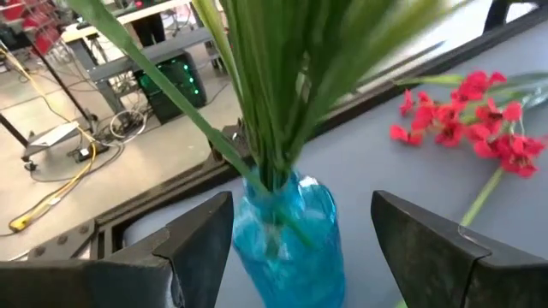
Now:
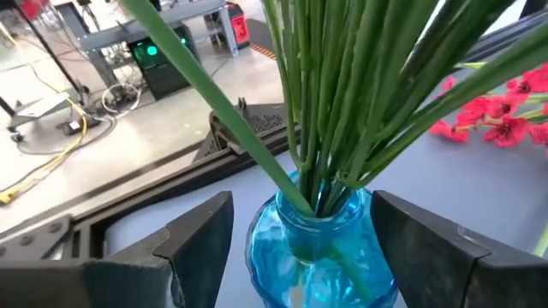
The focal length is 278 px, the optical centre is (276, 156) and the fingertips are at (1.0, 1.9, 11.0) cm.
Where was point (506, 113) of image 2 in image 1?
[452, 119]
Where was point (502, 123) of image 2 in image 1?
[445, 127]
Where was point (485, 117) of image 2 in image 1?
[432, 123]
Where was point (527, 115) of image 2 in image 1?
[463, 120]
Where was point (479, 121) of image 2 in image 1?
[429, 126]
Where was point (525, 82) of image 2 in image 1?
[462, 92]
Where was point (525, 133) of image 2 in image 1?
[463, 135]
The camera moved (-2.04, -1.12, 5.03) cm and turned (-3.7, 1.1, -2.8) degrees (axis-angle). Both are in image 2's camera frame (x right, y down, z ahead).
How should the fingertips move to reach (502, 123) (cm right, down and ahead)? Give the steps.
Match in image 1: (445, 127)
Lens distortion: small
Corrected for the turn = (445, 127) rotated by (3.7, -1.1, 2.8) degrees = (441, 117)
Disparity in x = 441 − 502 = -61 px
Pixels from centre = 441 − 276 = 165 px
Depth = (focal length × move right − pixels from centre × move ahead) / disparity = (278 × (-2.04) − 165 × 5.03) / (-61) = (-567.12 − 829.95) / (-61) = -1397.07 / (-61) = 22.9 cm
Right of the camera ≈ 18.8 cm
Down from the camera ≈ -2.8 cm
Offset = (right, down, depth) − fingertips = (18.8, -2.8, 22.9) − (1.0, 1.9, 11.0) = (17.8, -4.7, 11.9) cm
Between the fingers? no
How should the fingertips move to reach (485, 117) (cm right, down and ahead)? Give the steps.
Match in image 1: (432, 123)
Lens distortion: small
Corrected for the turn = (432, 123) rotated by (3.7, -1.1, 2.8) degrees = (428, 113)
Disparity in x = 428 − 485 = -57 px
Pixels from centre = 428 − 276 = 152 px
Depth = (focal length × move right − pixels from centre × move ahead) / disparity = (278 × (-2.04) − 152 × 5.03) / (-57) = (-567.12 − 764.56) / (-57) = -1331.68 / (-57) = 23.4 cm
Right of the camera ≈ 17.8 cm
Down from the camera ≈ -3.3 cm
Offset = (right, down, depth) − fingertips = (17.8, -3.3, 23.4) − (1.0, 1.9, 11.0) = (16.8, -5.2, 12.4) cm
Between the fingers? no
